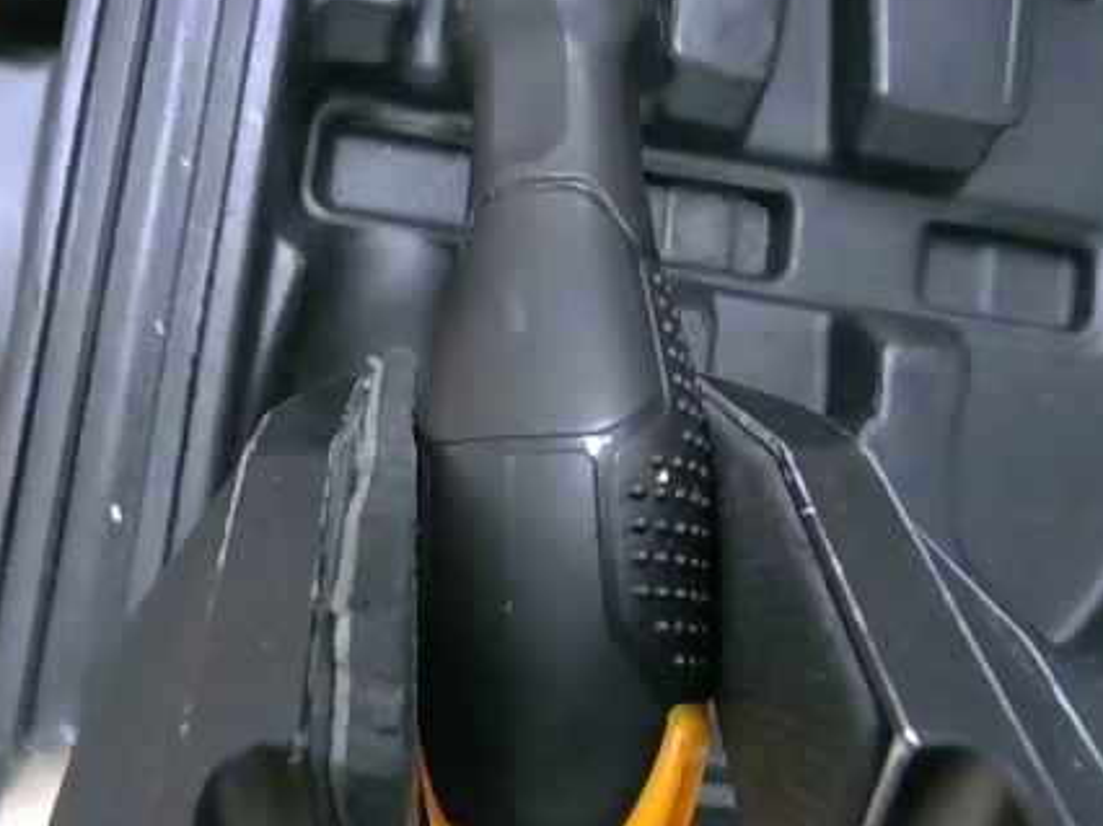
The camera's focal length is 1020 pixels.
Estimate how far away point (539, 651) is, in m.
0.074
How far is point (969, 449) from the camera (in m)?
0.128
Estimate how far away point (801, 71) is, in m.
0.130
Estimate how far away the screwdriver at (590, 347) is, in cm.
8.4
